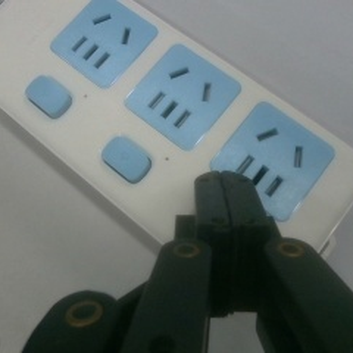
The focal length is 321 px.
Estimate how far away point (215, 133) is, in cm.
11.8
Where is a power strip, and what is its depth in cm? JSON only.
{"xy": [168, 125], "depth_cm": 12.0}
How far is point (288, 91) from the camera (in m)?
0.151
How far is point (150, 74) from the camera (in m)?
0.125
